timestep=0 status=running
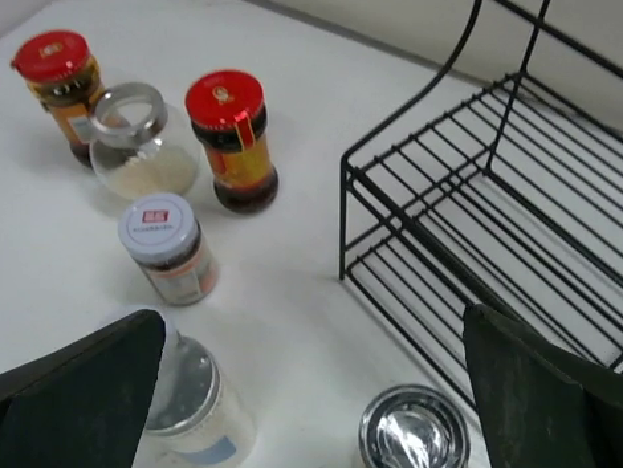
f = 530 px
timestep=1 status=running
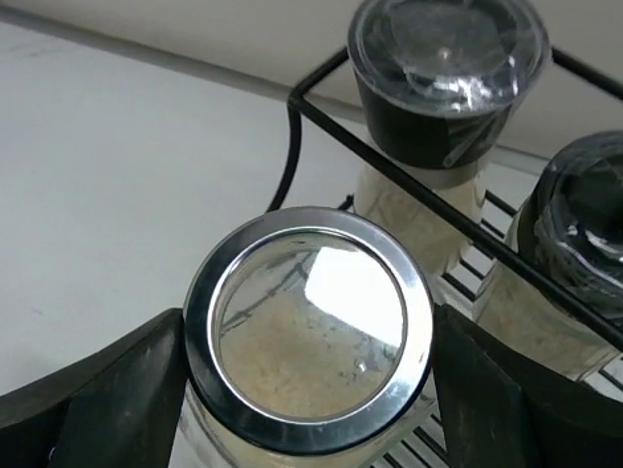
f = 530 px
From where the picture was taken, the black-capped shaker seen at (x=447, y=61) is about 16 centimeters away.
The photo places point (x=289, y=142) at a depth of 49 centimeters.
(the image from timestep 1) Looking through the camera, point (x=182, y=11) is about 51 centimeters away.
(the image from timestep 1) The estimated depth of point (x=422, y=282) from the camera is 14 centimeters.
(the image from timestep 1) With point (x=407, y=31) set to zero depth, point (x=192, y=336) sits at -3 centimeters.
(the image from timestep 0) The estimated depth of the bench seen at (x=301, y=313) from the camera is 47 centimeters.
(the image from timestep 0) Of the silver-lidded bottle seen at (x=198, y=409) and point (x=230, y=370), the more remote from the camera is point (x=230, y=370).
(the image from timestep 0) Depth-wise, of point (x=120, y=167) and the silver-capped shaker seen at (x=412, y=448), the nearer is the silver-capped shaker seen at (x=412, y=448).
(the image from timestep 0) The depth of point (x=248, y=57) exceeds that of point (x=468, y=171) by 11 centimeters.
